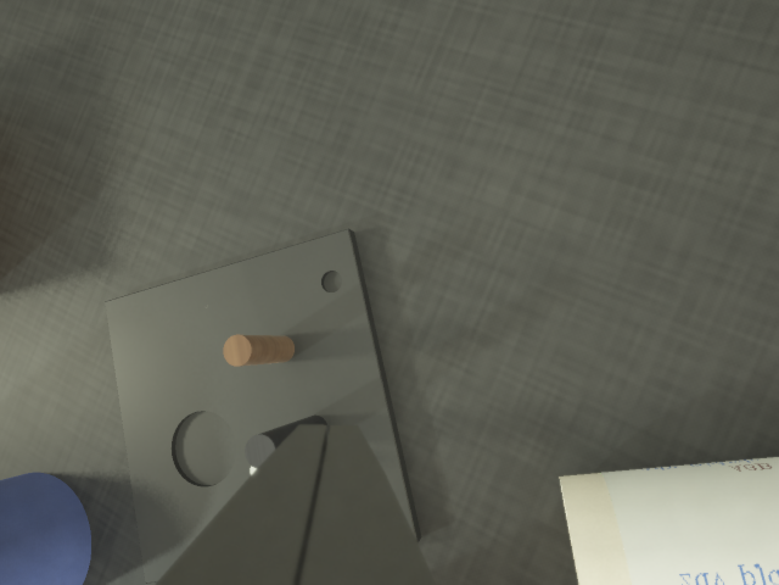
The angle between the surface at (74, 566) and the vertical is 0°.
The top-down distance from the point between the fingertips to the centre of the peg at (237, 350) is 3 inches.
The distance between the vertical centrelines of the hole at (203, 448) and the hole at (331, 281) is 4 inches.
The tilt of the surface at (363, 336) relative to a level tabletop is 0°.
